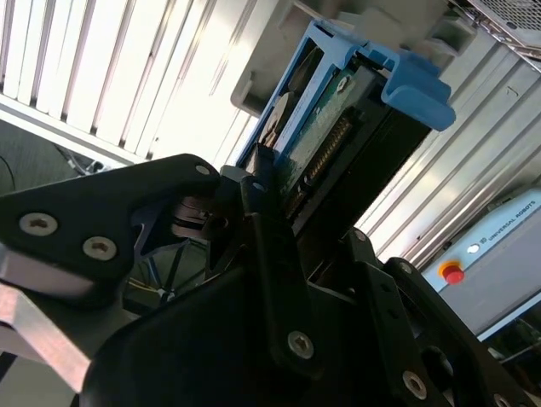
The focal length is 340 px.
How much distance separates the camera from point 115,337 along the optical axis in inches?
2.30

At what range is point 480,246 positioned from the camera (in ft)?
1.697

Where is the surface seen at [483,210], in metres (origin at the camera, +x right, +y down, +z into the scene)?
(0.333, 0.011, 0.526)

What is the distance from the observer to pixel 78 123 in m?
0.452

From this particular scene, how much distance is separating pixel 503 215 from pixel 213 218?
0.521 meters

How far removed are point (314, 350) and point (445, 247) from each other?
1.818 ft

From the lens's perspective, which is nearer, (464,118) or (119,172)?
(119,172)

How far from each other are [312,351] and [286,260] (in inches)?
0.98

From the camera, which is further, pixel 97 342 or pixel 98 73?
pixel 98 73

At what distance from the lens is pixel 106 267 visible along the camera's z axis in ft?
0.215

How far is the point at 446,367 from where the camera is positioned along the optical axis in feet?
0.307

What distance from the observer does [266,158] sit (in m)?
0.150

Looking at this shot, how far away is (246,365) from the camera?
0.211 feet

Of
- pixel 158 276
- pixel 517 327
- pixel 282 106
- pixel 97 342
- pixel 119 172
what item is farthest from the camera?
pixel 517 327

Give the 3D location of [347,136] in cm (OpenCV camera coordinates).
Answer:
(2.3, -2.0, 10.1)

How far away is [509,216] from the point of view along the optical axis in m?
0.490

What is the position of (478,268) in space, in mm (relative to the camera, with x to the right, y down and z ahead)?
(337, 105, 546)

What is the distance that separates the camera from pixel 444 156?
48.2 cm

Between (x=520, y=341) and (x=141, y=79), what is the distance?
227.2 cm

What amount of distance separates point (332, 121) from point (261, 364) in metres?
0.076

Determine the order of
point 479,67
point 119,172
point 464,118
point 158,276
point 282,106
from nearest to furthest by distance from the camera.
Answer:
point 119,172
point 282,106
point 479,67
point 464,118
point 158,276

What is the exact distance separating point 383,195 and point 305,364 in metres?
0.487

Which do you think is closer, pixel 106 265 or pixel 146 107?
pixel 106 265
